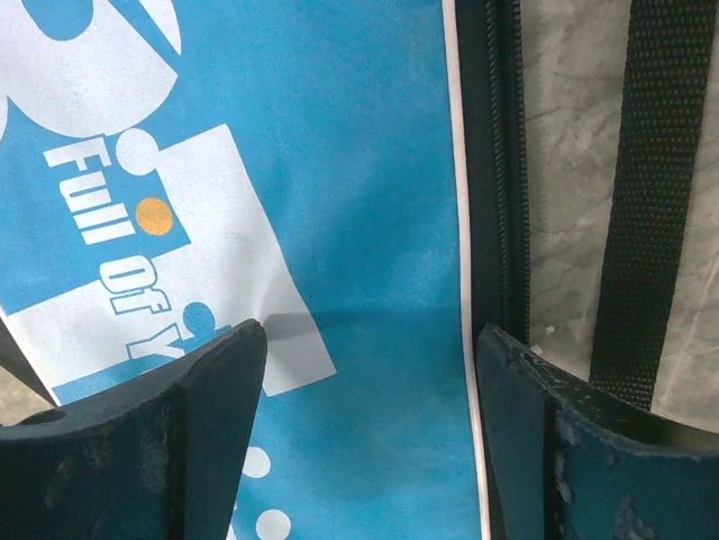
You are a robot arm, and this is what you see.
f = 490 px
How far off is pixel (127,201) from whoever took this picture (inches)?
6.1 in
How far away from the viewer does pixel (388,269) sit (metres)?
0.143 m
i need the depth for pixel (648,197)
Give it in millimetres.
122 mm
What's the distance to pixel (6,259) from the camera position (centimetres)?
16.9 cm
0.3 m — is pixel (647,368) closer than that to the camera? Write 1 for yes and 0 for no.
1
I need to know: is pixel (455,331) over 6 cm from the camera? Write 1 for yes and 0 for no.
1
